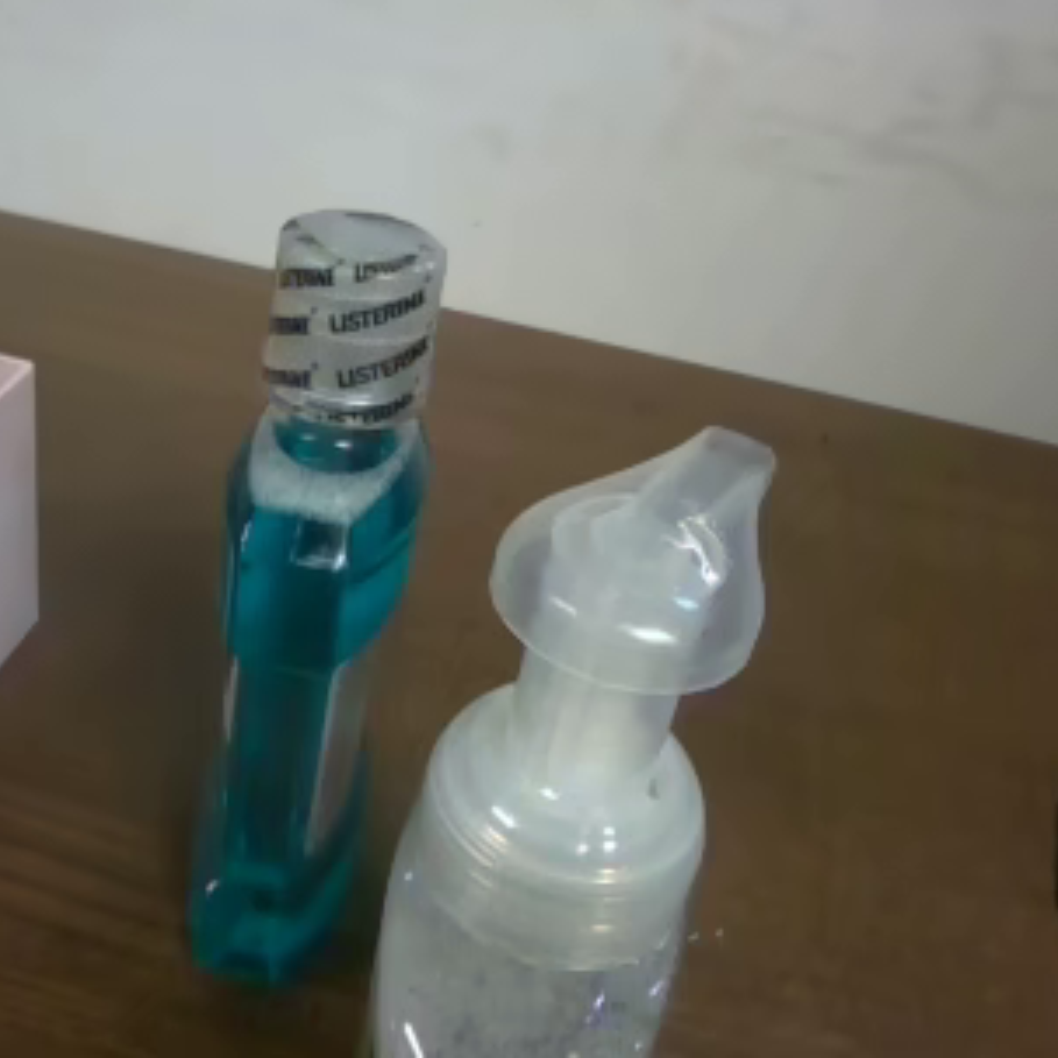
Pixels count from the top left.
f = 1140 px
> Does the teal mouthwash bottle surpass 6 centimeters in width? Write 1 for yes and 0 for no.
0
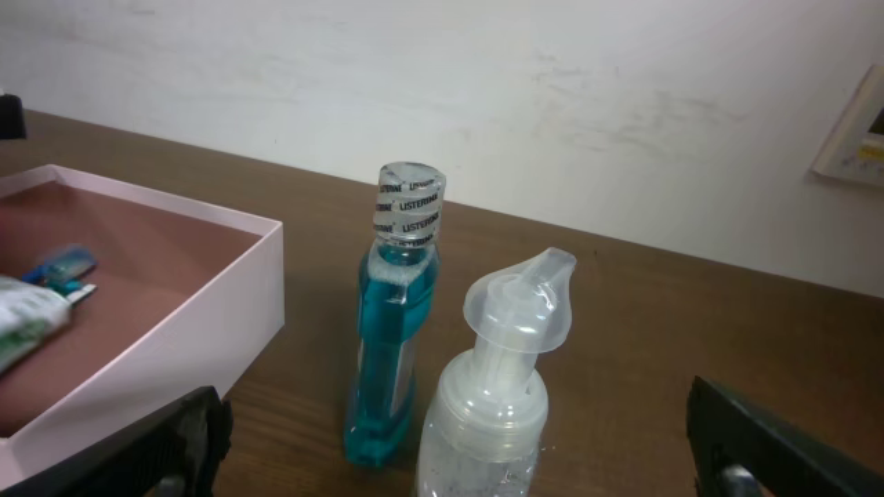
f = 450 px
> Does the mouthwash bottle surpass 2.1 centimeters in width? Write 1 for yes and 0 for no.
1
